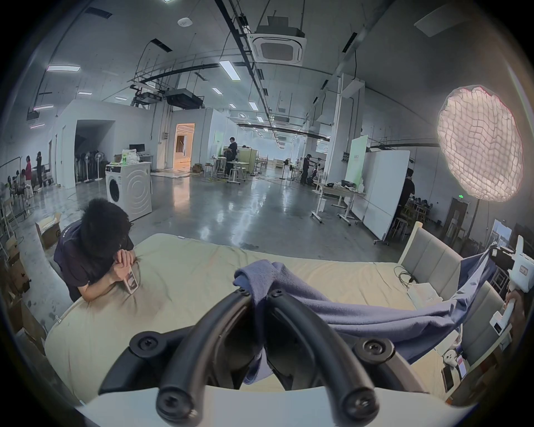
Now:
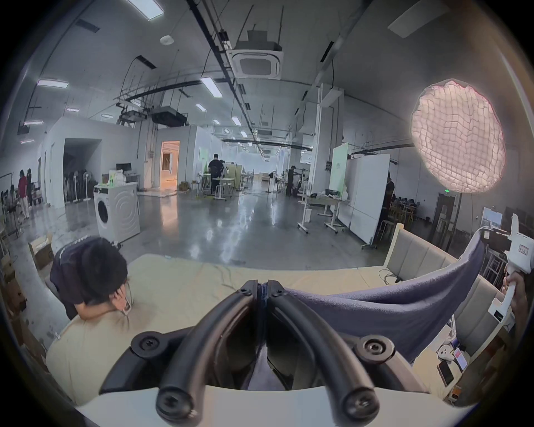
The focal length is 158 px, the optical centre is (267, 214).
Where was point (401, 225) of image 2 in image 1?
[420, 224]
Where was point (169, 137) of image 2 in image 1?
[184, 119]
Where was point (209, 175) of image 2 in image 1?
[223, 158]
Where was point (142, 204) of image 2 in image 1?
[154, 184]
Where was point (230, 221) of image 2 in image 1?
[242, 205]
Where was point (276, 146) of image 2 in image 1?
[292, 133]
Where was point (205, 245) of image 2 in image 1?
[215, 227]
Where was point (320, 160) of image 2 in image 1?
[337, 151]
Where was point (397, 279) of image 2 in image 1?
[411, 278]
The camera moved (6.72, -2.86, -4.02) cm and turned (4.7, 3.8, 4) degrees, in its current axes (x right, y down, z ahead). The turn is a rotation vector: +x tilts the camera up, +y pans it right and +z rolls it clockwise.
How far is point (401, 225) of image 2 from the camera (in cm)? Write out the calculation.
Match in image 1: (420, 224)
Lens distortion: too large to triangulate
Depth ≈ 97.8 cm
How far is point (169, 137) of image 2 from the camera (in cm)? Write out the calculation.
Match in image 1: (184, 119)
Lens distortion: too large to triangulate
Depth ≈ 575.8 cm
